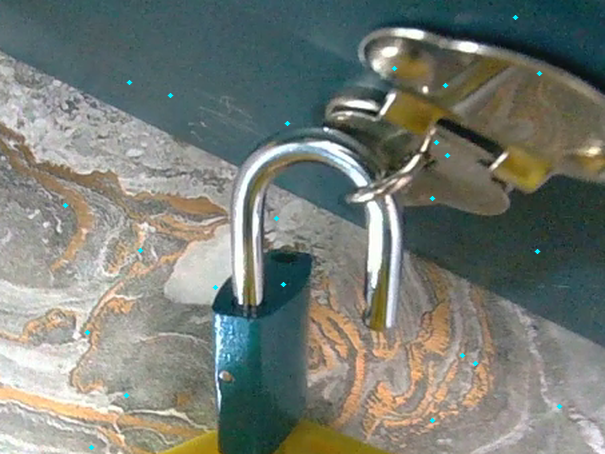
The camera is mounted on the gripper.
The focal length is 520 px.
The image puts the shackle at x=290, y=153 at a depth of 0.067 m.
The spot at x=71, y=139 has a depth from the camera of 0.098 m.
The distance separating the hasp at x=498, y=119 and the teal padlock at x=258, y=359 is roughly 0.043 m.
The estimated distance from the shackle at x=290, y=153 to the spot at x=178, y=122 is 0.035 m.
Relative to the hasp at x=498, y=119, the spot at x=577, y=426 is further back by 0.049 m.
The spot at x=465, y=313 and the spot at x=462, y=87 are 0.062 m apart.
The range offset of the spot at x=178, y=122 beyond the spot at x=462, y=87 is 0.042 m.
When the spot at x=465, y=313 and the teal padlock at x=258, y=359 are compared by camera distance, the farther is the spot at x=465, y=313.
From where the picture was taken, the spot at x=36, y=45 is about 0.089 m away.
